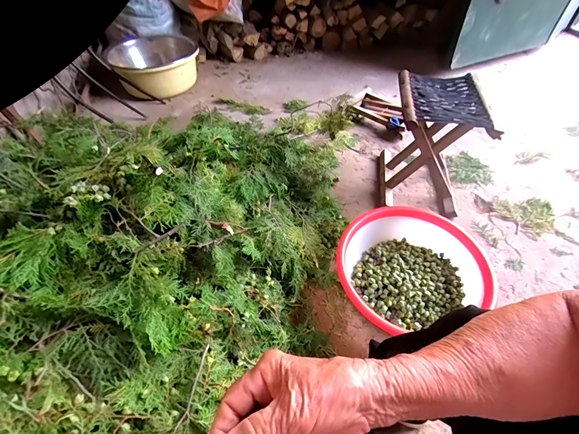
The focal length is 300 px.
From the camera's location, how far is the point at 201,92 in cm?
155.1

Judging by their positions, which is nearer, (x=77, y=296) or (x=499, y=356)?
(x=499, y=356)

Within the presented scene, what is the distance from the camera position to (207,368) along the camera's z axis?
53.8 cm

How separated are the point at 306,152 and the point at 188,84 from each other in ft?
2.55

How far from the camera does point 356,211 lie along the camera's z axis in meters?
1.02

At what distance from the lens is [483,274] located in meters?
0.75

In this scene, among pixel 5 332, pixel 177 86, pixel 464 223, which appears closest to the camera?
pixel 5 332

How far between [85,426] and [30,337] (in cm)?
16.8

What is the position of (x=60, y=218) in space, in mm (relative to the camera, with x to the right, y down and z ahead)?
(-429, 3, 569)

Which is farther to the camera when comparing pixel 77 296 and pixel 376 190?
pixel 376 190

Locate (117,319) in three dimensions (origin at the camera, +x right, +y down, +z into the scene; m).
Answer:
(-0.286, 0.171, 0.506)

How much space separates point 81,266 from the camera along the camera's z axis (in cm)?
53.4

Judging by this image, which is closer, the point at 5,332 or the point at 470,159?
the point at 5,332

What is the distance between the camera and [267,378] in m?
0.23

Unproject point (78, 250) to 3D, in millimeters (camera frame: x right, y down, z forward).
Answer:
(-363, 58, 522)

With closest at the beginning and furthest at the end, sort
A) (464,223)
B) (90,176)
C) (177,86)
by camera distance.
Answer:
(90,176), (464,223), (177,86)

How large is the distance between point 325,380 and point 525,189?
3.819 feet

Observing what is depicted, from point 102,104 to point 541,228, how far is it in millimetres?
1848

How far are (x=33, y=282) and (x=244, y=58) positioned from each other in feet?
5.45

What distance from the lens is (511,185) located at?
106.0cm

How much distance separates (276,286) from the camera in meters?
0.77

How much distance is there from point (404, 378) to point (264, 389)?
0.343 ft

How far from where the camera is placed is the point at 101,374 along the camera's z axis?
49.7 cm
